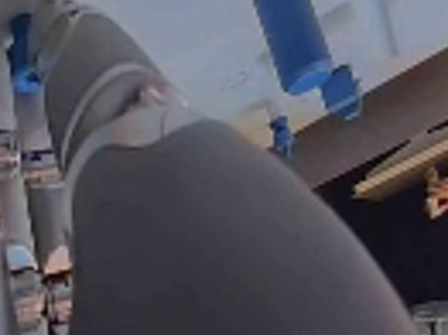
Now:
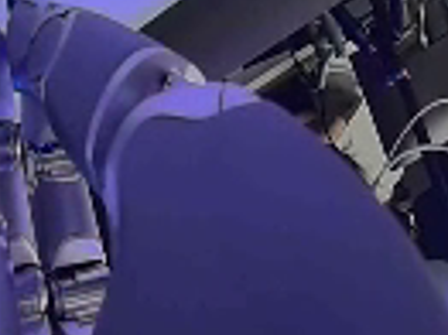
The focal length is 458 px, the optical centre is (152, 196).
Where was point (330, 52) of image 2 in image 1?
out of view
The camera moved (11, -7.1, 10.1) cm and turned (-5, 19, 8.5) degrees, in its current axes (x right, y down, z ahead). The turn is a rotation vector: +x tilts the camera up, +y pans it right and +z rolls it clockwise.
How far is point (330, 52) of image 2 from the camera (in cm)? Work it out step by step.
Match in image 1: out of view, so can't triangulate
Depth ≈ 147.2 cm
